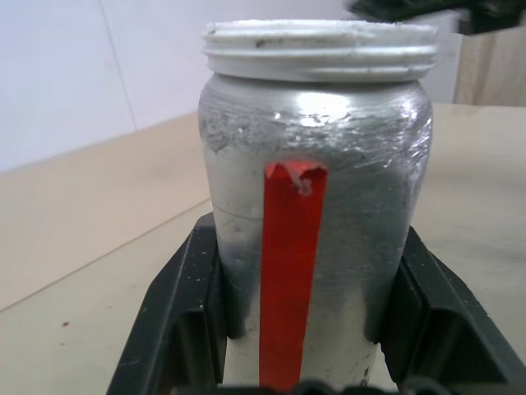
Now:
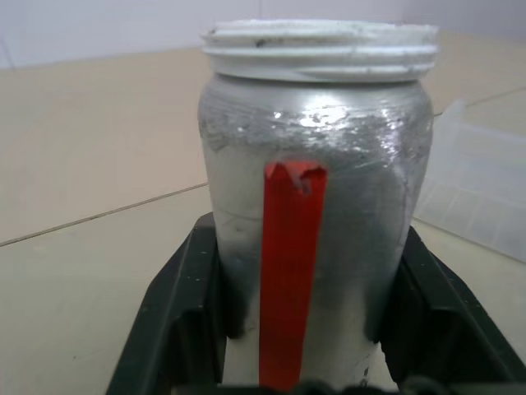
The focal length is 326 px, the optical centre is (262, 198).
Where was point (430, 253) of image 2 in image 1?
on the gripper
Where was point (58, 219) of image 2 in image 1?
out of view
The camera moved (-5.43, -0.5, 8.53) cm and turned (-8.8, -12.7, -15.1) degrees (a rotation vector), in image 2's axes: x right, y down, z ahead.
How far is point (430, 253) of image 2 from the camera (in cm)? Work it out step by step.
Same point in image 1: it moves with the camera, so can't triangulate
Depth by eye ~ 7.0 cm
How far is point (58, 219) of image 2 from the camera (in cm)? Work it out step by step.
Same point in image 1: out of view, so can't triangulate
Depth by eye ~ 19.0 cm
